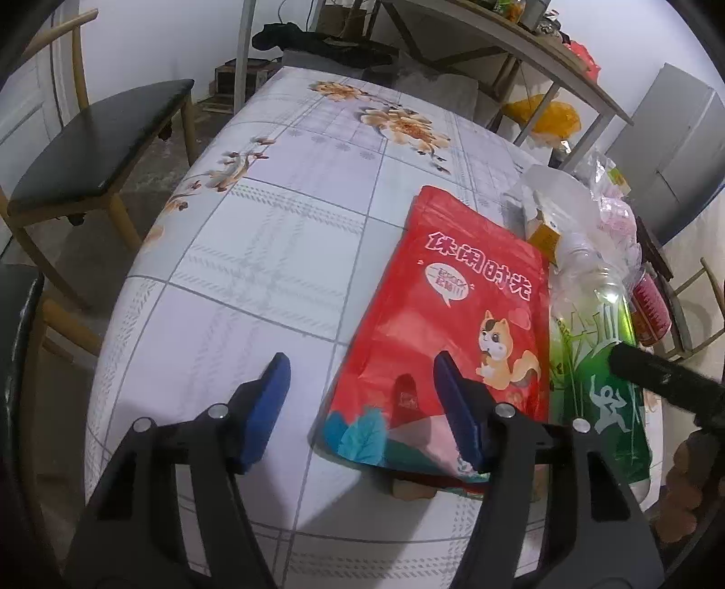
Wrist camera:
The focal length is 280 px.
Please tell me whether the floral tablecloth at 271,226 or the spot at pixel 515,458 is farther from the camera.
The floral tablecloth at 271,226
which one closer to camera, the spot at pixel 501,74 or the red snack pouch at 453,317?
The red snack pouch at 453,317
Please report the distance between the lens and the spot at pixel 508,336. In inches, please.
6.5 inches
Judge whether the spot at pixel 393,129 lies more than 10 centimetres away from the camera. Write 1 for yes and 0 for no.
1
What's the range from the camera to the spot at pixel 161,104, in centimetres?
33.0 centimetres
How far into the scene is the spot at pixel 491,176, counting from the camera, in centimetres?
30.3 centimetres
